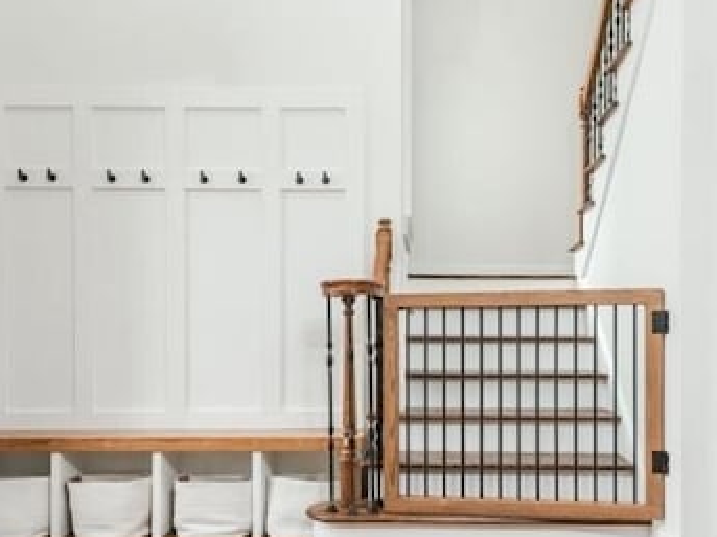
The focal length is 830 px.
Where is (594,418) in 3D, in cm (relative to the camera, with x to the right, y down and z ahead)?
(112, 71, 384)

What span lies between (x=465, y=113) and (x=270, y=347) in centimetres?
297

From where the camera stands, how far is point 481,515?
3512mm

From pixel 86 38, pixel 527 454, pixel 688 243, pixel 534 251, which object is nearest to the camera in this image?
pixel 688 243

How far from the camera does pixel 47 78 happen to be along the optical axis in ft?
15.1

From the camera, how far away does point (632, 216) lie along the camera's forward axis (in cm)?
396

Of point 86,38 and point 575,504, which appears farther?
point 86,38

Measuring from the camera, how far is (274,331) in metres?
4.44

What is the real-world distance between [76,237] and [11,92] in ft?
2.65

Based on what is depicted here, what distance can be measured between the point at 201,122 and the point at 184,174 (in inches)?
11.4

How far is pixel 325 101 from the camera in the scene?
4.49m

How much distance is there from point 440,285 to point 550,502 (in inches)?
94.3

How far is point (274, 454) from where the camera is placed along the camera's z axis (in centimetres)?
433

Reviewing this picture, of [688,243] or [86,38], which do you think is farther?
[86,38]

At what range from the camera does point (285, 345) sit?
175 inches

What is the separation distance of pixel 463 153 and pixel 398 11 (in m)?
2.15

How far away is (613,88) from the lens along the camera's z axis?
450cm

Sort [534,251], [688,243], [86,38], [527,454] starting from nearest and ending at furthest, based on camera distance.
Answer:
[688,243] < [527,454] < [86,38] < [534,251]

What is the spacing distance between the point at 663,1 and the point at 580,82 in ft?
10.2

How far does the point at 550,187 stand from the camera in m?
6.43

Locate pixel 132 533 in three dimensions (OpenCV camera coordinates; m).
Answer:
(-1.09, 1.29, 4.06)

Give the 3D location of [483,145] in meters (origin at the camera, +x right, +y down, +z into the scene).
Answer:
(0.99, -0.96, 6.52)
